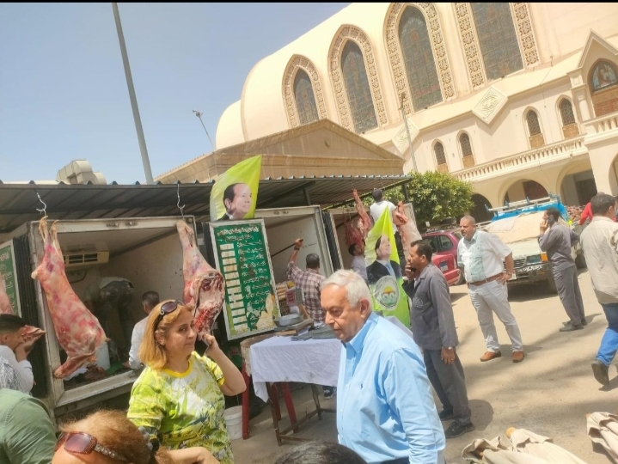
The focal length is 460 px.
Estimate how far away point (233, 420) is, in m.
5.24
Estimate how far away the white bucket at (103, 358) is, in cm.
597.7
